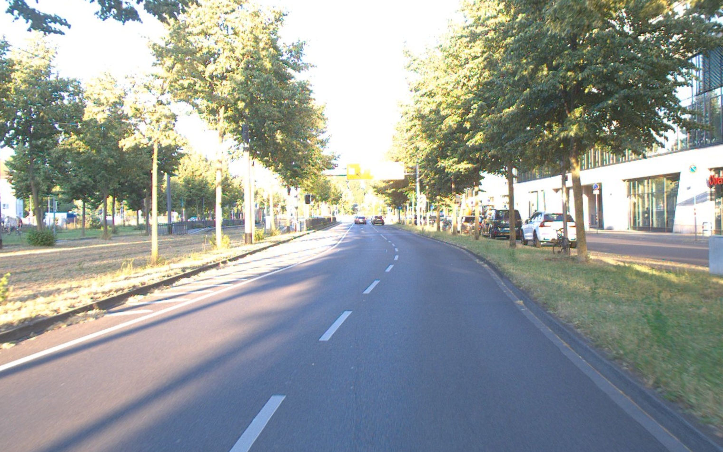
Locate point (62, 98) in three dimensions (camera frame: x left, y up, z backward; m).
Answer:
(16.14, 6.56, -42.08)

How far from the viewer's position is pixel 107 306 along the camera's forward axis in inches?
499

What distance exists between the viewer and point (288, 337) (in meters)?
9.35

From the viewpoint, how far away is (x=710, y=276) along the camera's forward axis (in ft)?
47.2

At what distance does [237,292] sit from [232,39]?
58.3 feet

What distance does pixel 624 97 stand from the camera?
18798 millimetres

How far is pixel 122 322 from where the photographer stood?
10.8m

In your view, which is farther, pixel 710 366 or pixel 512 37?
pixel 512 37

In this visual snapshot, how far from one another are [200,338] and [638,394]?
5.28 metres

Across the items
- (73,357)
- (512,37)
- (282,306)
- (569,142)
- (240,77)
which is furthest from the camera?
(240,77)

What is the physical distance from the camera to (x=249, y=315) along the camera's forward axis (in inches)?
451

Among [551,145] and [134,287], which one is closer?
[134,287]

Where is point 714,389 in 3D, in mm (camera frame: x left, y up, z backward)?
(-2568, -1136, -5512)

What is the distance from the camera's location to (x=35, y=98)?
127 feet

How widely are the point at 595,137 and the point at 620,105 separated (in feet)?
5.67

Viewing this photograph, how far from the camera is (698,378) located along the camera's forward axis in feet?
19.2

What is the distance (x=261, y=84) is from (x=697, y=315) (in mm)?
22450

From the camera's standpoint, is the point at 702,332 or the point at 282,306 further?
the point at 282,306

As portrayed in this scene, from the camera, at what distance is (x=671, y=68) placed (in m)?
22.6

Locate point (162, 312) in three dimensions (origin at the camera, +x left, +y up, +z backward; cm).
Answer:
(303, -126, -1187)

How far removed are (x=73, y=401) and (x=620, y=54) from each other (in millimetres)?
16867

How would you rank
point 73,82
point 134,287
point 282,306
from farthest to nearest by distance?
1. point 73,82
2. point 134,287
3. point 282,306

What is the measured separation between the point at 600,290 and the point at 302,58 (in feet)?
72.6
